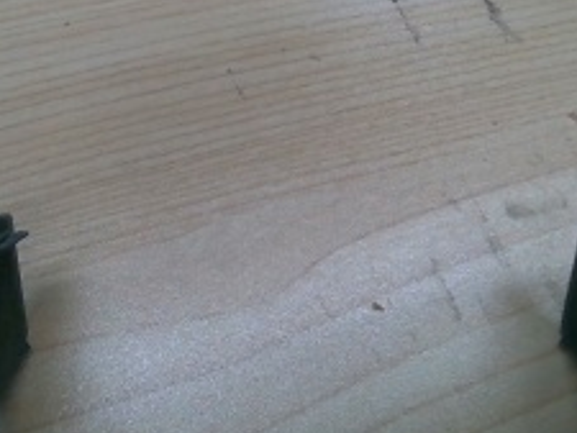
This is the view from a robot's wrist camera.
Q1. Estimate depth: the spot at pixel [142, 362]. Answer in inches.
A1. 4.2 inches

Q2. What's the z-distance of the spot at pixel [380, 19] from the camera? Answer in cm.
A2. 14.8 centimetres

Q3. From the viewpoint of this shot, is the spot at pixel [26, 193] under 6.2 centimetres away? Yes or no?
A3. no

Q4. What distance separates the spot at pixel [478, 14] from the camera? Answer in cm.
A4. 15.2 centimetres

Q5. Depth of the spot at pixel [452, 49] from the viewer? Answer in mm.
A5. 146 millimetres

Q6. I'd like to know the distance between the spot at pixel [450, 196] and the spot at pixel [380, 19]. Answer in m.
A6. 0.053 metres

